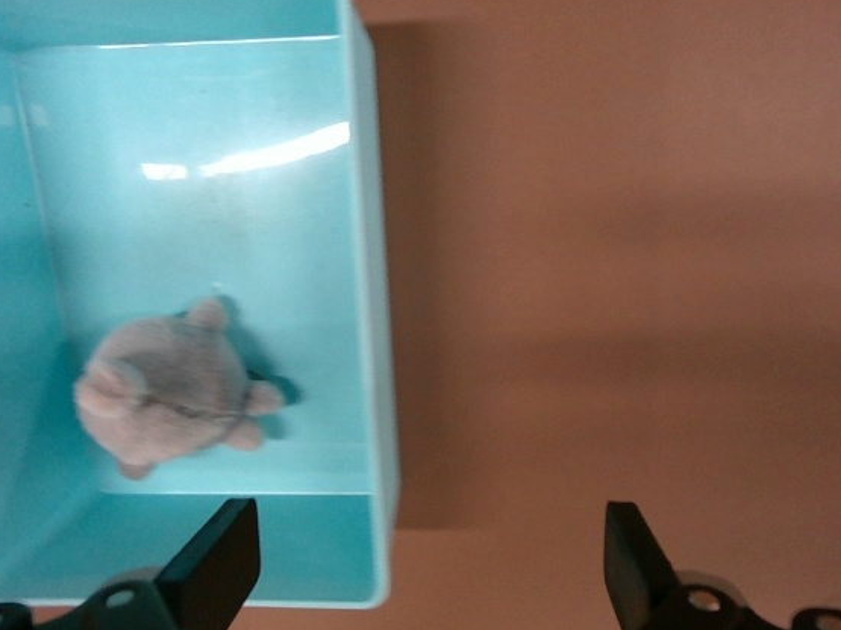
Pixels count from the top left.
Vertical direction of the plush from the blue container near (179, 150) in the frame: down
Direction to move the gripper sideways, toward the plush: left.
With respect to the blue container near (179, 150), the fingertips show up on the right side of the frame.
